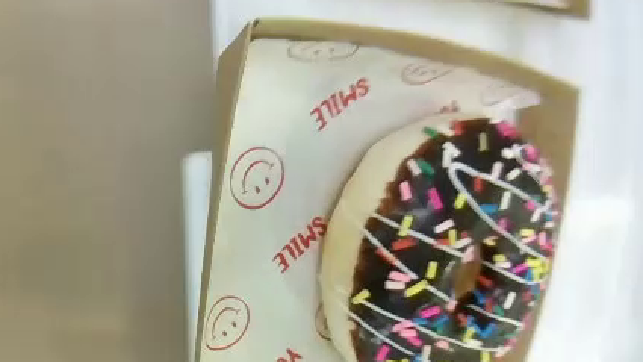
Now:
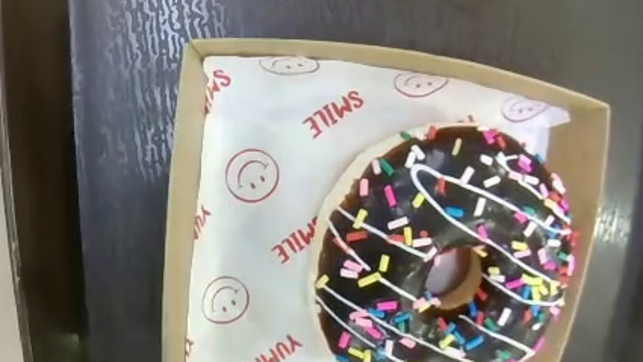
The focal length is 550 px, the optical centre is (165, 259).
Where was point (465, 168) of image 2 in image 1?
moved
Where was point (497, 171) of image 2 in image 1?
moved
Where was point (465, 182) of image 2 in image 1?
moved
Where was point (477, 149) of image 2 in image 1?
moved
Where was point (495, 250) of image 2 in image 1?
moved
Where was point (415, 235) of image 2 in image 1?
moved
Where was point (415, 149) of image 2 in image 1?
moved
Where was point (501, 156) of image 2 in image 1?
moved
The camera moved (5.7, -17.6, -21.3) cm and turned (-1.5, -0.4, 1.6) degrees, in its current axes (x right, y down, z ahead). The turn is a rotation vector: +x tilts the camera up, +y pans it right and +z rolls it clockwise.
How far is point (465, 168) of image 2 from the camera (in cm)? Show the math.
Match in image 1: it moved, so can't triangulate
Depth by eye ≈ 13.5 cm
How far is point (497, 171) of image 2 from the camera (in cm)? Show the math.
Match in image 1: it moved, so can't triangulate
Depth by eye ≈ 13.3 cm
